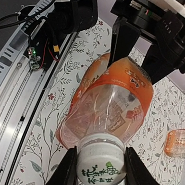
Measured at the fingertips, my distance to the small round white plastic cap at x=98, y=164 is 18 mm.
